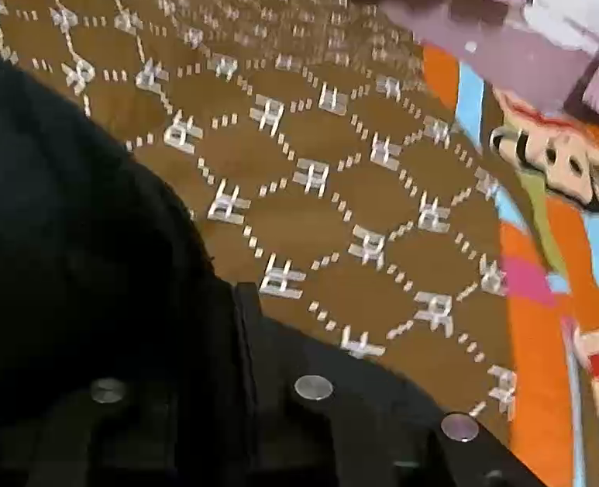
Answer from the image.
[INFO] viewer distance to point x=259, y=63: 43.1 cm
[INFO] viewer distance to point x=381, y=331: 28.7 cm
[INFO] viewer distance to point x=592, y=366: 44.6 cm
